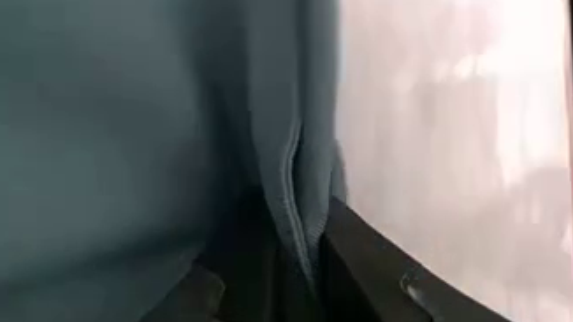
The surface at [301, 233] lies at roughly 90 mm from the camera.
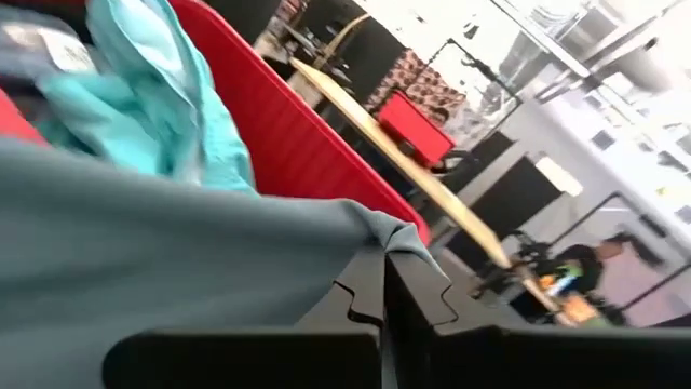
The surface at [388, 172] lies at roughly 2317 mm from the camera.
